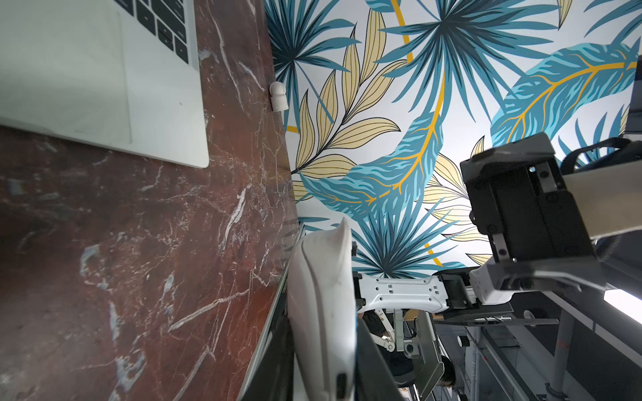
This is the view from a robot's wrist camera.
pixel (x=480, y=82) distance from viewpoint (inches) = 24.6
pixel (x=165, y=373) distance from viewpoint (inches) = 6.6
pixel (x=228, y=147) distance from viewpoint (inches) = 11.9
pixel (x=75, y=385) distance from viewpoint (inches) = 4.5
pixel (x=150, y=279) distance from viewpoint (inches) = 6.5
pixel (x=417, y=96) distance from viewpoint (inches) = 25.4
